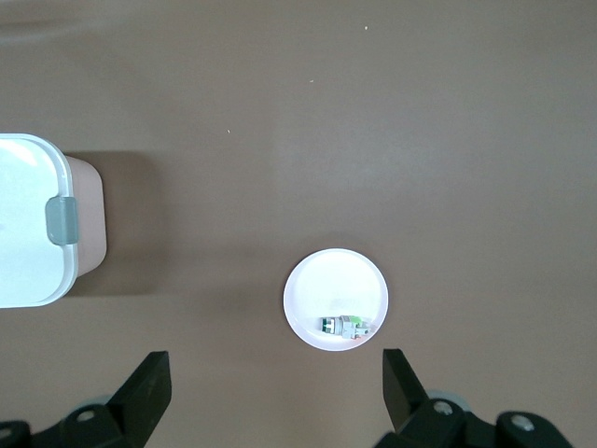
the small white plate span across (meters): 0.183
